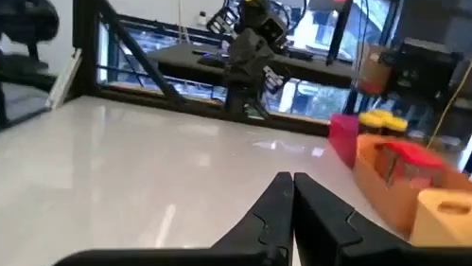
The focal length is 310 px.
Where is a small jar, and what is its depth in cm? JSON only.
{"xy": [370, 122], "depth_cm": 60.8}
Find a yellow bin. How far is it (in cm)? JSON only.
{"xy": [463, 220], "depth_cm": 40.6}
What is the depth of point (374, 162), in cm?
59.9
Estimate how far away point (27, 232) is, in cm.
30.4
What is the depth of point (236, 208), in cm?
41.9
